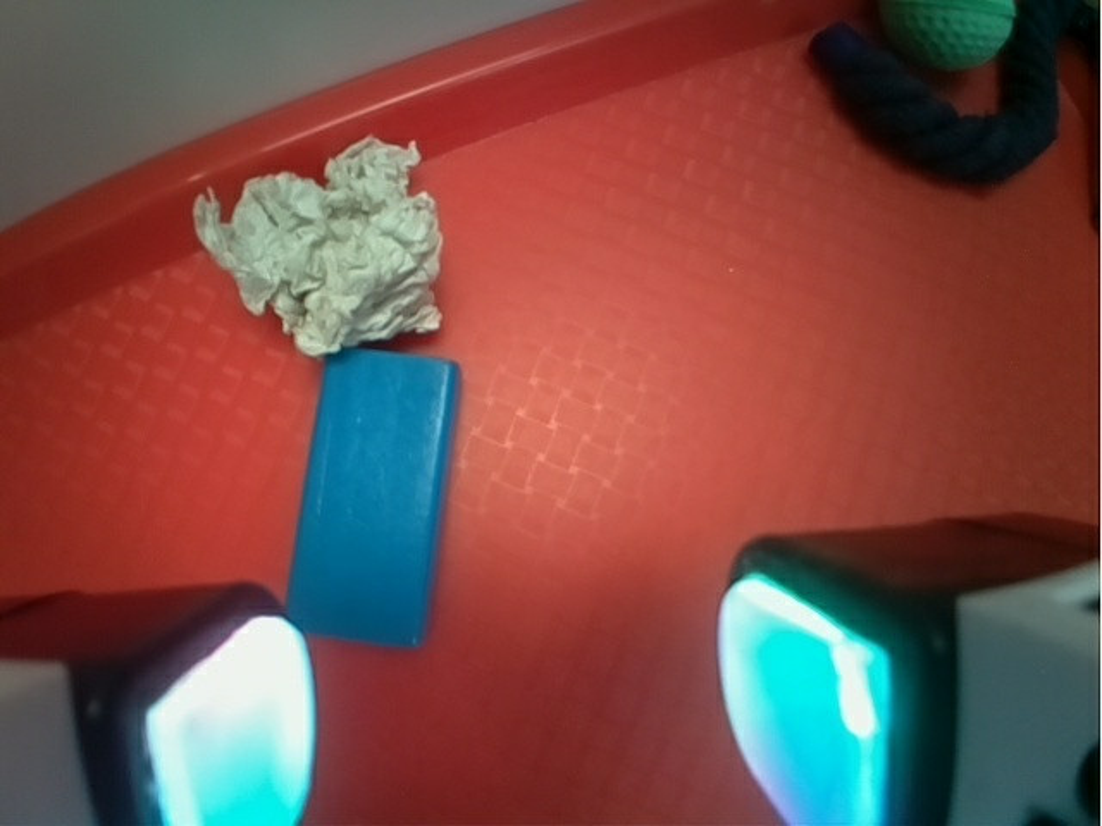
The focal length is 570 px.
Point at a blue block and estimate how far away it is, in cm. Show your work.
Pixel: (376, 496)
Edges: (352, 640), (398, 353)
Span in pixels = sqrt((398 - 352)**2 + (640 - 353)**2) = 291 px
Actual span ~ 6.1 cm
Distance = focal length * actual span / span in pixels = 570 * 6.1 / 291 = 11.9 cm
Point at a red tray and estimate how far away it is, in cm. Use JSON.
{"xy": [724, 329], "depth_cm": 14.0}
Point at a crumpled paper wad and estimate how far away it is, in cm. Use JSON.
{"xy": [329, 241], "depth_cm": 11.5}
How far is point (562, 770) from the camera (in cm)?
12.3
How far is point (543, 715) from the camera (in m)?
0.125
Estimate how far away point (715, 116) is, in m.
0.149
